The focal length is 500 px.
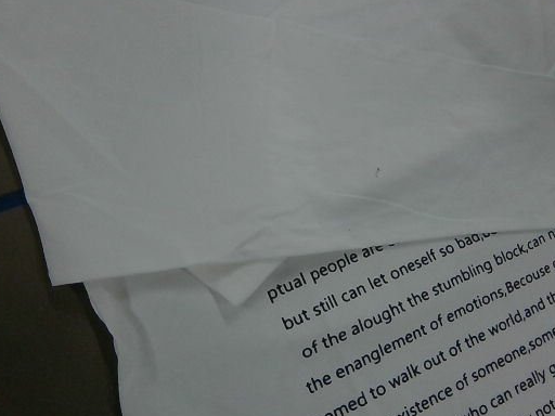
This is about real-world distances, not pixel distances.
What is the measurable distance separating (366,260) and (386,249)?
1.8 centimetres

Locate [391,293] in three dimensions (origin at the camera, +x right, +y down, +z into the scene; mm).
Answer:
(81, 60, 358)

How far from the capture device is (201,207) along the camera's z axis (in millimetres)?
337

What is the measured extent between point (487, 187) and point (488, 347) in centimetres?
12.1

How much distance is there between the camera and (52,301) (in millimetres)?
305

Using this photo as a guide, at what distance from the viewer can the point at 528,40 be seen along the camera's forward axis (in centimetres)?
43.7

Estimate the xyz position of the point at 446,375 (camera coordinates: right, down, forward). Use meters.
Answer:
(0.118, 0.117, 0.354)

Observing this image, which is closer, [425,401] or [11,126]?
[11,126]

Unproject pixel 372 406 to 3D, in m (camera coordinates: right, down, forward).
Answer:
(0.063, 0.133, 0.338)

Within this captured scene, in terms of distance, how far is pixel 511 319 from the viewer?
37.6cm

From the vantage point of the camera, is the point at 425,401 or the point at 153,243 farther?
the point at 425,401

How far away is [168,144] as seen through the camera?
0.341m

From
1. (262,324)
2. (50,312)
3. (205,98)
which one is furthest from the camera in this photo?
(205,98)

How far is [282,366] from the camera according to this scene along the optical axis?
0.329 m

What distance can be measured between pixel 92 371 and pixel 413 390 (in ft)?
0.687

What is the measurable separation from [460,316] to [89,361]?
0.830 feet

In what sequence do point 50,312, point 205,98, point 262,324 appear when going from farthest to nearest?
point 205,98 > point 262,324 > point 50,312

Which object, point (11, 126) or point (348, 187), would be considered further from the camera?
point (348, 187)

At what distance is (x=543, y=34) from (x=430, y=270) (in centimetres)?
24.6

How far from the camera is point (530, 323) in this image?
0.379m

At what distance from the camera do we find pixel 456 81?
41.1cm

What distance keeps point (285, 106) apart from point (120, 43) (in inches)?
4.83

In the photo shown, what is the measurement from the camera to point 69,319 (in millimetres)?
305
